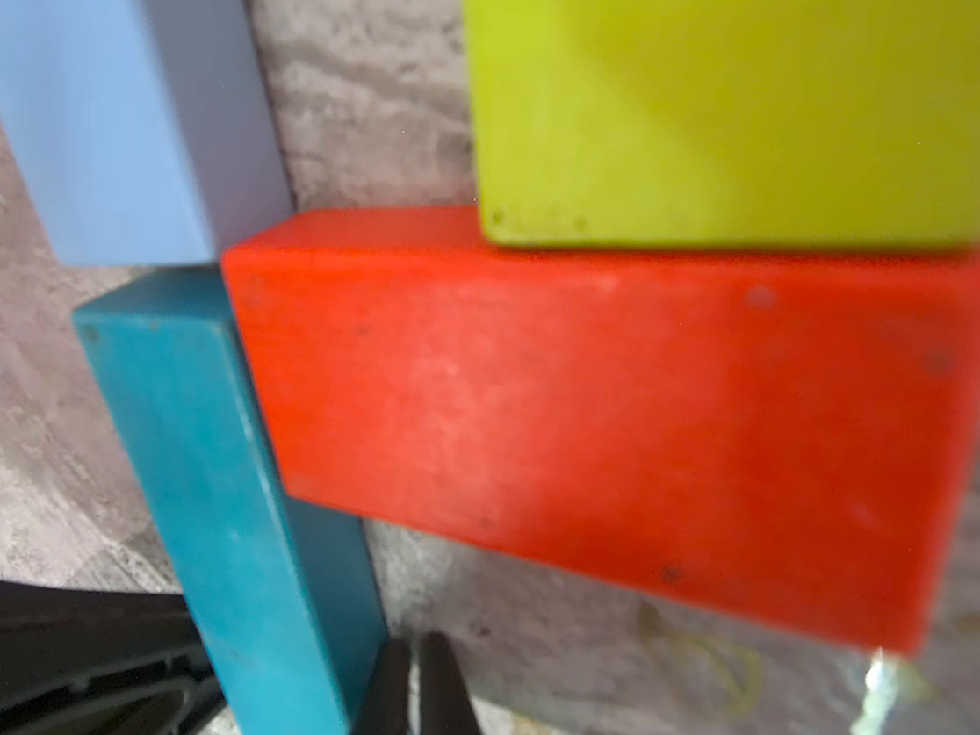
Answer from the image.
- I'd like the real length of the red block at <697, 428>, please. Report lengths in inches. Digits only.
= 2.3
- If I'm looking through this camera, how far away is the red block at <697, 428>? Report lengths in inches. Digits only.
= 1.7
